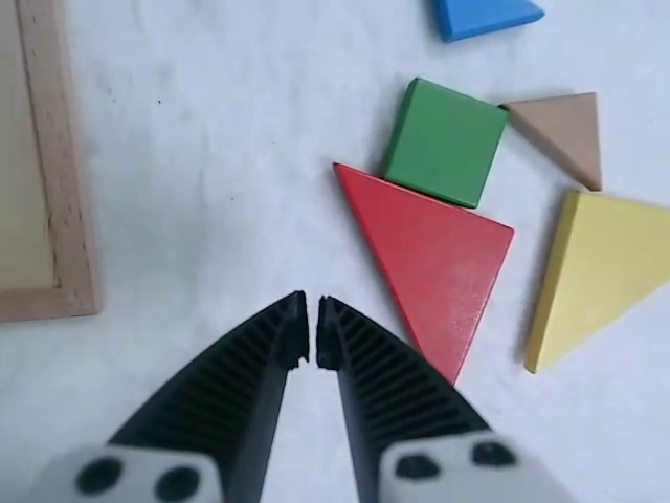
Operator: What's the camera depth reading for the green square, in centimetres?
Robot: 16.1 centimeters
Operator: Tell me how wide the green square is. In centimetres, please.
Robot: 3.6 centimeters
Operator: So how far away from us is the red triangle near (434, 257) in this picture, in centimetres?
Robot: 16.5 centimeters
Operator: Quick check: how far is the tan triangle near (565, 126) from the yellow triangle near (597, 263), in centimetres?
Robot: 5.1 centimeters
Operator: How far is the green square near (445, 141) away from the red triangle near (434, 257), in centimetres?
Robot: 4.0 centimeters
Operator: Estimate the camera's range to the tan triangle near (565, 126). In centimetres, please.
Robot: 16.7 centimeters
